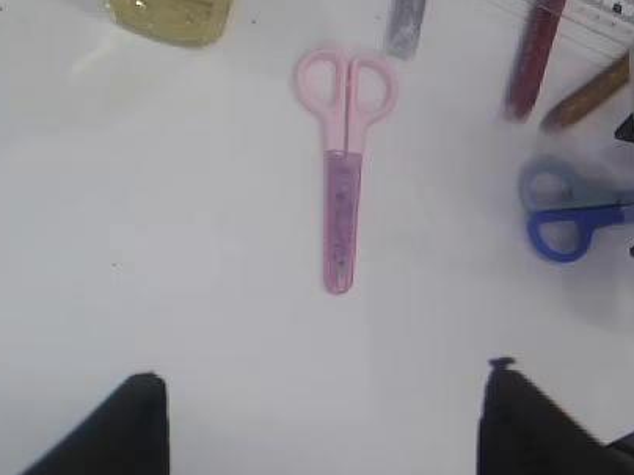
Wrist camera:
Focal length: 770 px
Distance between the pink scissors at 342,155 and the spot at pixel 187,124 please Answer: distance from the pink scissors at 342,155 to the spot at pixel 187,124 is roughly 3.0 in
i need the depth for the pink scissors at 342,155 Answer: The estimated depth of the pink scissors at 342,155 from the camera is 14.9 in.
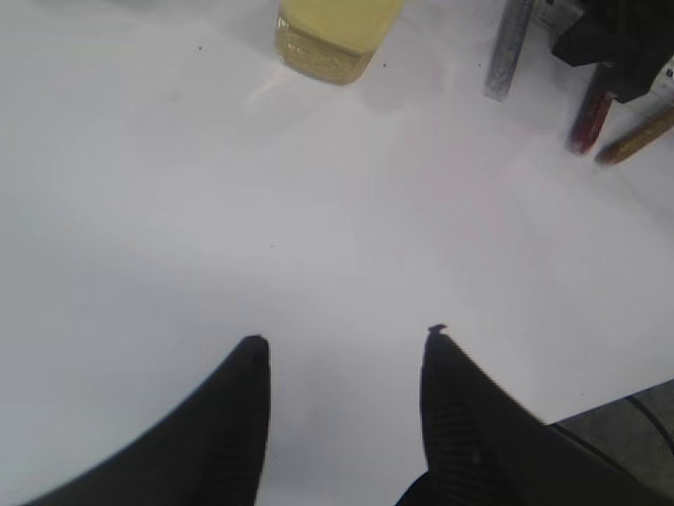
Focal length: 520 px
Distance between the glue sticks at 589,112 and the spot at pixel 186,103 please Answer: distance from the glue sticks at 589,112 to the spot at pixel 186,103 is roughly 10.4 in
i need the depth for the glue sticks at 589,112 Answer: The estimated depth of the glue sticks at 589,112 from the camera is 14.0 in.
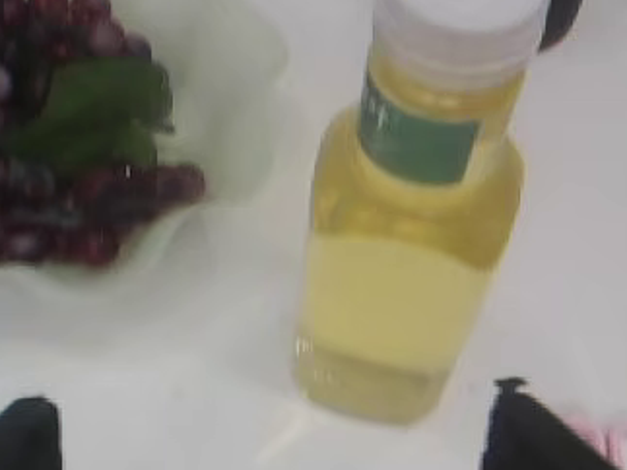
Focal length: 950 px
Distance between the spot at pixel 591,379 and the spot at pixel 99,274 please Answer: distance from the spot at pixel 591,379 to the spot at pixel 99,274 is roughly 8.0 in
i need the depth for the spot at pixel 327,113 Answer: The estimated depth of the spot at pixel 327,113 from the camera is 18.2 in.
